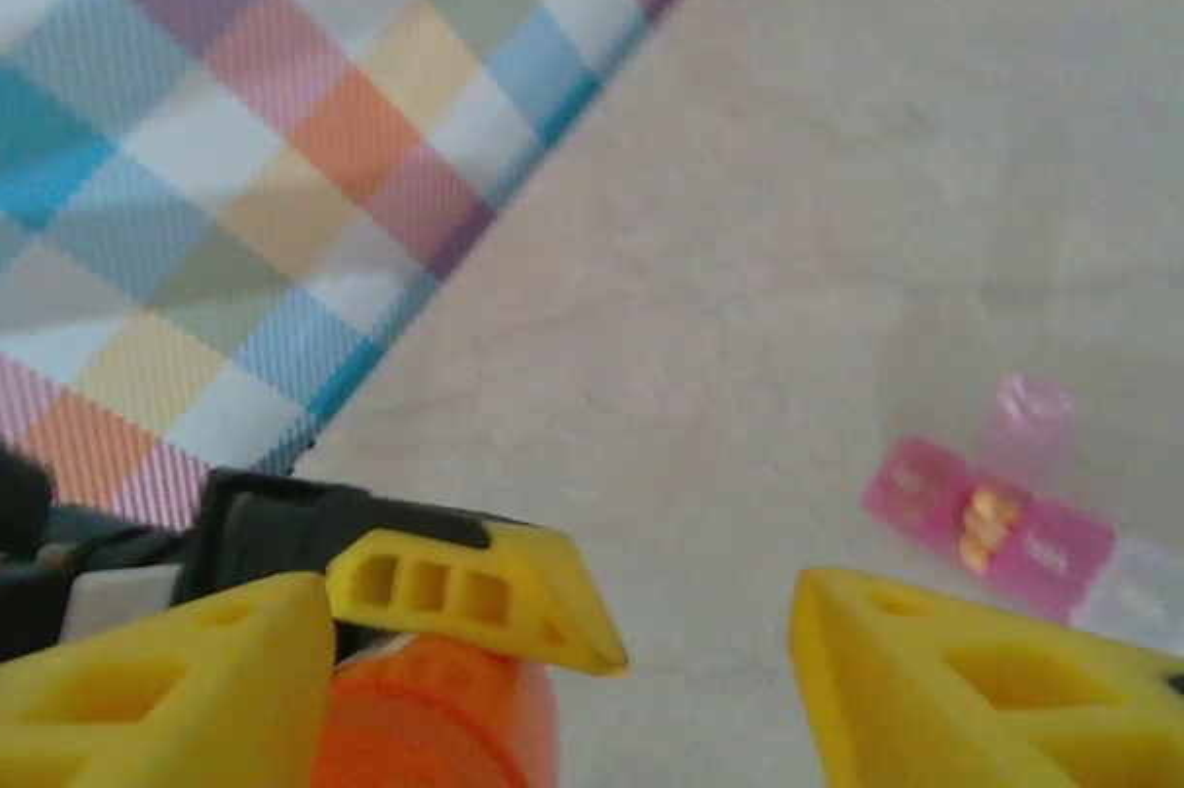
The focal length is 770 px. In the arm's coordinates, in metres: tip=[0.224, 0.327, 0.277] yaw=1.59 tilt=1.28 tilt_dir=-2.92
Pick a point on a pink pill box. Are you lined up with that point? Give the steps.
Pink pill box: pixel (989, 525)
Going straight down, the gripper lands: below the image
Error right in the image ~ 0.038 m
Error up in the image ~ 0.109 m
Image right, in the arm's axes = (cos(yaw), sin(yaw)) = (cos(1.59), sin(1.59)) = (-0.019, 1.000)
Image up, in the arm's axes = (-sin(yaw), cos(yaw)) = (-1.000, -0.019)
Move = error right * image right + error up * image up = 0.038 * (-0.019, 1.000) + 0.109 * (-1.000, -0.019) = (-0.110, 0.036) m
New position = tip + move = (0.224, 0.327) + (-0.110, 0.036) = (0.114, 0.363) m
Distance to move = sqrt((-0.110)**2 + 0.036**2) = 0.116 m
Lined up (within 0.02 m)? 0.116 >= 0.02, so no
